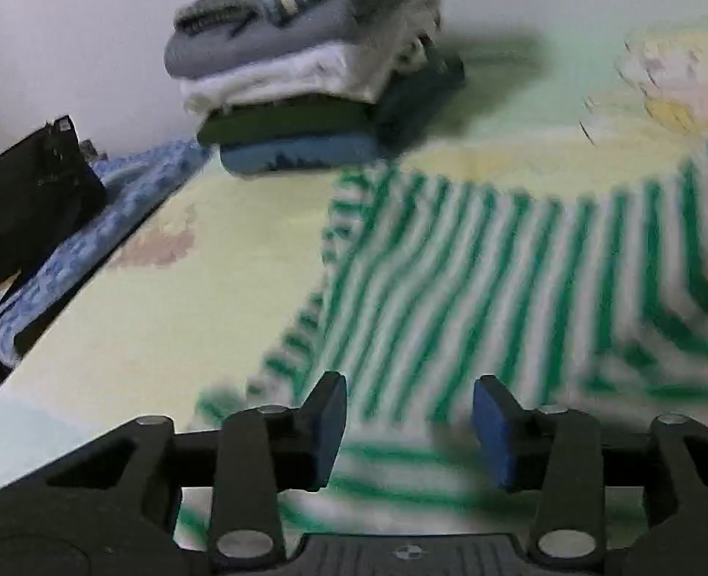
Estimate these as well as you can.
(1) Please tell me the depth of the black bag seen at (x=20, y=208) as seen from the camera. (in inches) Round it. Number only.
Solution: 26
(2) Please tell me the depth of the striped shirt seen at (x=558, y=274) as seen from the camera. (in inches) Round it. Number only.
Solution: 9
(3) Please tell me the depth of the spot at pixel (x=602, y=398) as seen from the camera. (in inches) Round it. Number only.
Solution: 7
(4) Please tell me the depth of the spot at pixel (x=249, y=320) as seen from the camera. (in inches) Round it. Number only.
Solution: 14
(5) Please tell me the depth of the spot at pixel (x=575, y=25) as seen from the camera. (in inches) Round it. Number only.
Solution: 20
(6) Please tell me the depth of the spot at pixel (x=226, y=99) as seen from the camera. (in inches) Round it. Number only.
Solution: 18
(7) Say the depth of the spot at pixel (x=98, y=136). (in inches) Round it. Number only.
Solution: 41
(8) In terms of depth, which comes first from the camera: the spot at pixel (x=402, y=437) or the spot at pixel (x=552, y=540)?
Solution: spot at pixel (x=552, y=540)
